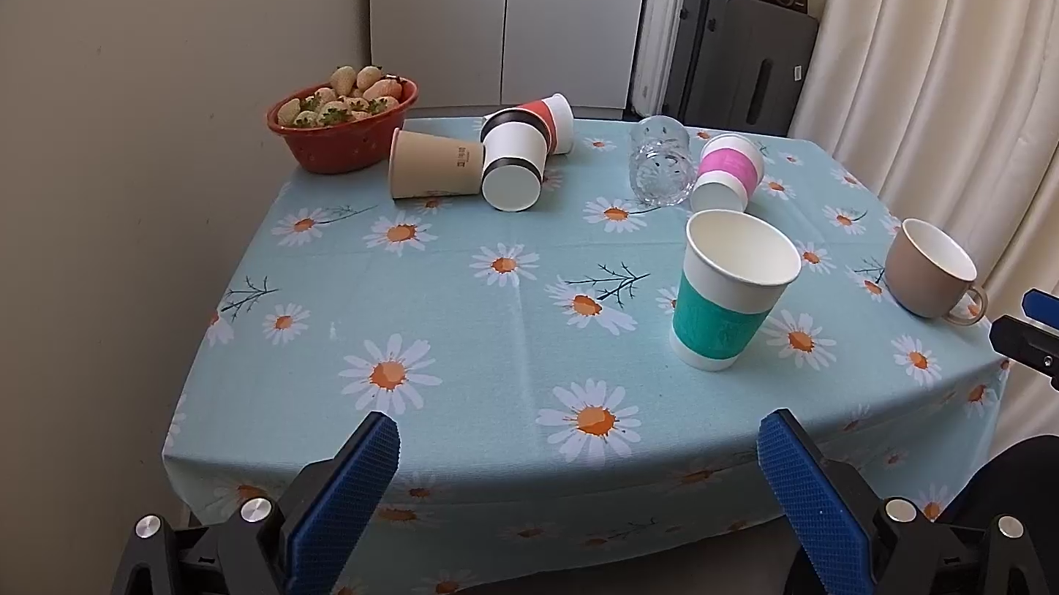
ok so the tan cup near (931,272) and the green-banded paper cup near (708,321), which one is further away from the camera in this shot The tan cup
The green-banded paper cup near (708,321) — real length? Roughly 106 millimeters
